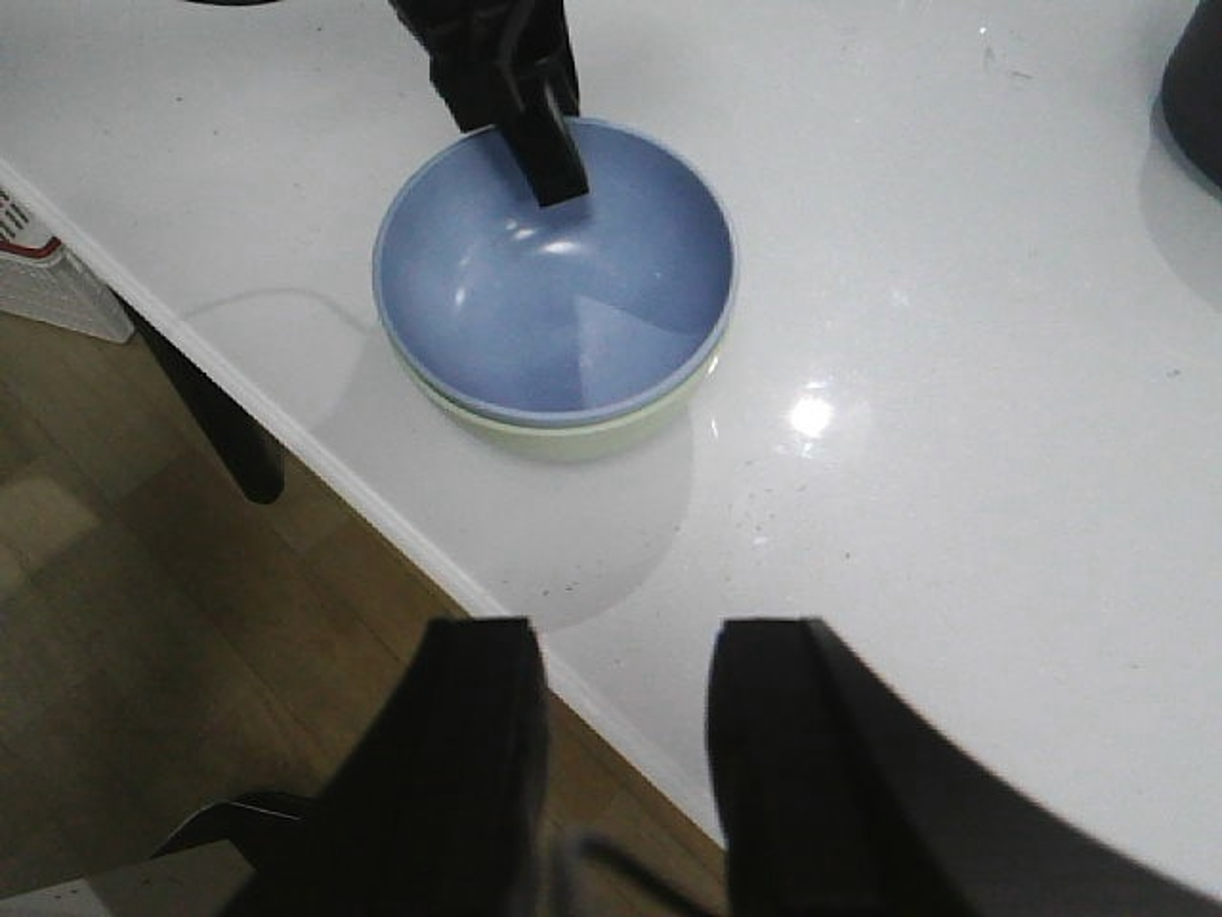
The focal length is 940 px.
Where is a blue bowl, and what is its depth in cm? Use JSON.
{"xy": [566, 314], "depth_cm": 39.9}
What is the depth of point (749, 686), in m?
0.095
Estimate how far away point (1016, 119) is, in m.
0.482
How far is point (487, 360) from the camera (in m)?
0.387
